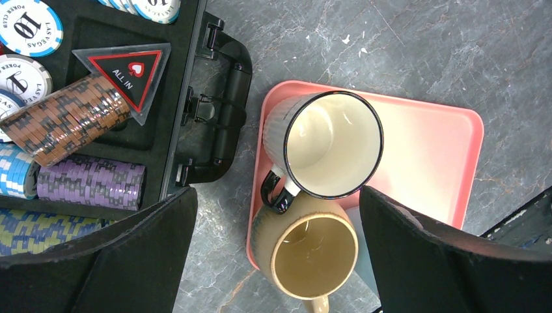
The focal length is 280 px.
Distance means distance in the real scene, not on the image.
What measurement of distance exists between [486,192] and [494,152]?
0.197 feet

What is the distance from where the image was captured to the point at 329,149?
31.4cm

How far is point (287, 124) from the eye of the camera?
0.218 m

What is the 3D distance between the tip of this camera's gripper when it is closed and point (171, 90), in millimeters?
140

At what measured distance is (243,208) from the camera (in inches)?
12.60

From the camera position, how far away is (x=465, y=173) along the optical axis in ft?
1.287

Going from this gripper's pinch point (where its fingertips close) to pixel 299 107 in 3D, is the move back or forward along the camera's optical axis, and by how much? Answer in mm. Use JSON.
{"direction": "forward", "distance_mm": 67}

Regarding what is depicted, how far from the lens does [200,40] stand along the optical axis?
23.2 centimetres

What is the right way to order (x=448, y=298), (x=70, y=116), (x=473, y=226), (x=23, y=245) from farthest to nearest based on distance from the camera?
1. (x=473, y=226)
2. (x=23, y=245)
3. (x=70, y=116)
4. (x=448, y=298)

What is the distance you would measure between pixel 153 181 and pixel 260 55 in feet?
0.537

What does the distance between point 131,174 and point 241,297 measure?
0.679 ft

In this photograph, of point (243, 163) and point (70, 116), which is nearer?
point (70, 116)

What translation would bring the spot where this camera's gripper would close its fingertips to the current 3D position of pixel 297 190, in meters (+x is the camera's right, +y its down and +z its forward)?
(0.017, 0.009, 0.092)

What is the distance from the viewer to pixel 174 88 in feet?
0.758

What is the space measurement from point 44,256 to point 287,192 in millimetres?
183

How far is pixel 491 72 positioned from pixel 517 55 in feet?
0.162

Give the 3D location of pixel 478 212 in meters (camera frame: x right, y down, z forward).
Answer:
(0.297, 0.083, 0.419)

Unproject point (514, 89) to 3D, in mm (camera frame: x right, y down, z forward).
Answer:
(332, -97, 395)

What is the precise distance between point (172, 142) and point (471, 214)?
1.407ft

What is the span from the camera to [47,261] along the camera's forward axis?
0.183ft

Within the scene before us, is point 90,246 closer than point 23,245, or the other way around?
point 90,246

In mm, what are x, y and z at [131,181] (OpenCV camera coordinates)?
(-118, 19, 222)

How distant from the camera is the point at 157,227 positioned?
9.9 cm

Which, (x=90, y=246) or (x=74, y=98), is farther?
(x=74, y=98)

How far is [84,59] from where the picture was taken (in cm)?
21.2

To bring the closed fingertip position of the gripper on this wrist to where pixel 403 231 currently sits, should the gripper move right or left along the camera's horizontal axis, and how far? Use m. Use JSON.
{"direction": "right", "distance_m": 0.045}

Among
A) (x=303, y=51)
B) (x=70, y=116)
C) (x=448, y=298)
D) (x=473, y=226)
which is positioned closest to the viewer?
(x=448, y=298)
